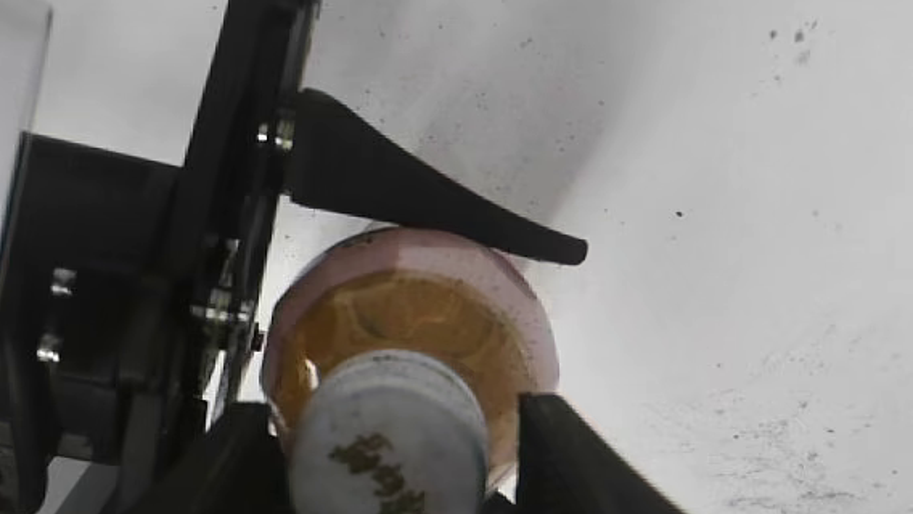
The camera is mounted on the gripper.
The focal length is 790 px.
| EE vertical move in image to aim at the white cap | up |
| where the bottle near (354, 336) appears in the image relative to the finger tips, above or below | above |
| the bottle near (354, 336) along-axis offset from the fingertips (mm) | 24 |
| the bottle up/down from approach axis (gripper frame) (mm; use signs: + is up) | 9 |
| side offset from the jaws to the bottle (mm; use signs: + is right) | -7 |
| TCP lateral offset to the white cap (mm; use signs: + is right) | -1 |
